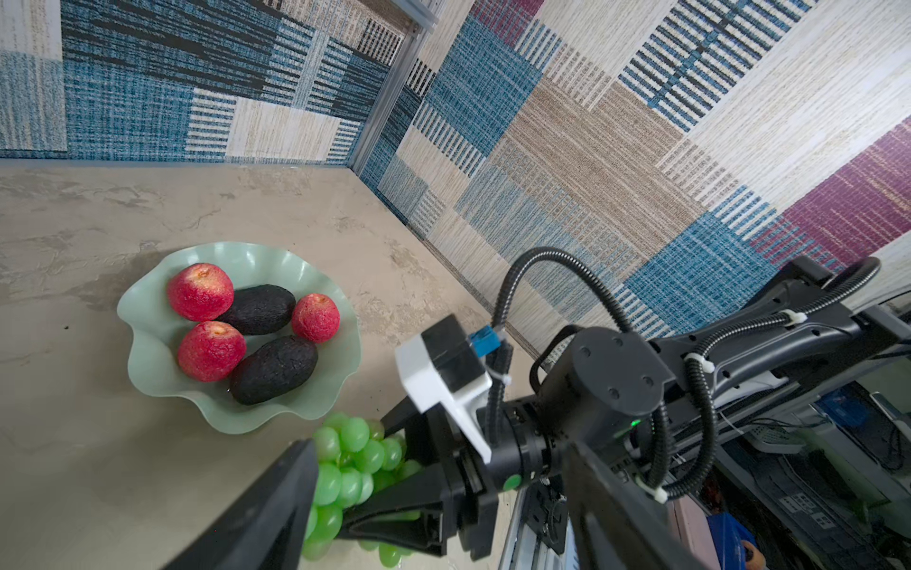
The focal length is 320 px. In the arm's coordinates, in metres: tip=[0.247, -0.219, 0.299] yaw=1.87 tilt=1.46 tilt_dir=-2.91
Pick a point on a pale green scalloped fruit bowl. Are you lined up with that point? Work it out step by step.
Pale green scalloped fruit bowl: at (147, 300)
Going straight down, the gripper lands: below the picture
Error right in the picture ≈ -0.184 m
Error up in the picture ≈ 0.192 m
Picture right, in the arm's axes = (cos(yaw), sin(yaw)) = (cos(1.87), sin(1.87)) = (-0.295, 0.956)
Picture up, in the arm's axes = (-sin(yaw), cos(yaw)) = (-0.956, -0.295)
Move = error right × picture right + error up × picture up = -0.184 × (-0.295, 0.956) + 0.192 × (-0.956, -0.295) = (-0.129, -0.233) m
Target = tip + move = (0.247, -0.219) + (-0.129, -0.233) = (0.118, -0.452) m
Length of the move = √((-0.129)² + (-0.233)²) = 0.266 m
Lined up (within 0.02 m)? 0.266 ≥ 0.02, so no
